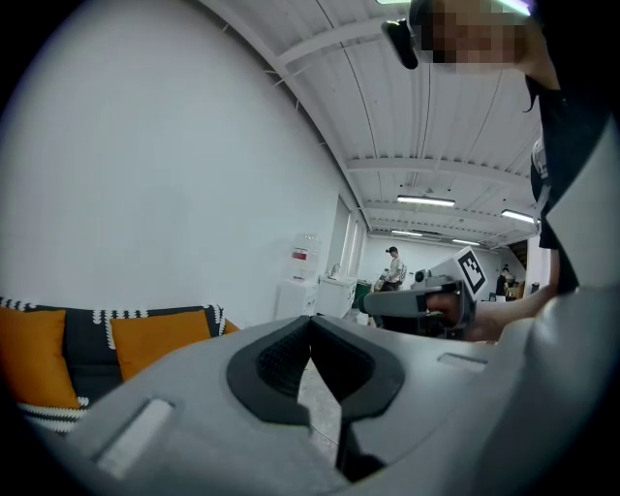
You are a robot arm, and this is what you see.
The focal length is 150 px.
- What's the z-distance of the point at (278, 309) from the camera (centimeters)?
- I'd say 143.4 centimeters.
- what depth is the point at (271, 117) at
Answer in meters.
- Its depth is about 1.187 meters.
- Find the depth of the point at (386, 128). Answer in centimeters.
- I'd estimate 159.0 centimeters.
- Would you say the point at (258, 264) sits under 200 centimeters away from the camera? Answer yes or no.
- Yes
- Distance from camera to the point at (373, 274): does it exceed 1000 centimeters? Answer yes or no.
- No
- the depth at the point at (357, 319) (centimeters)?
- Somewhere near 218.6 centimeters.
